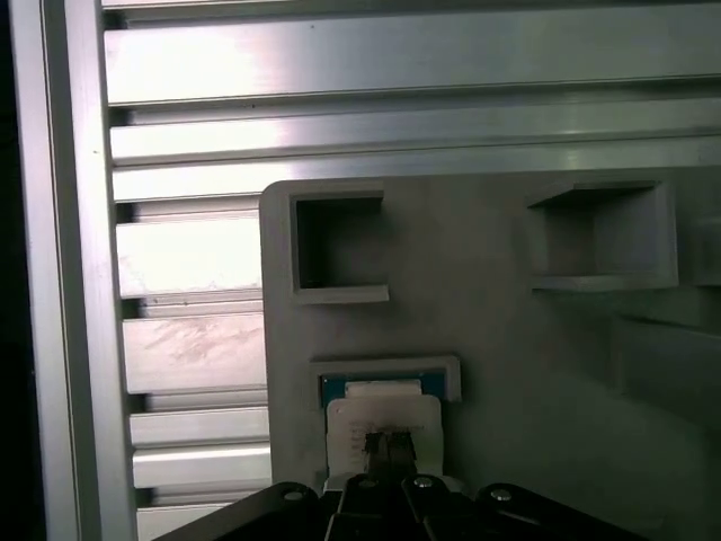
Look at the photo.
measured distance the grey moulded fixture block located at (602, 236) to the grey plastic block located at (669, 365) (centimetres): 5.2
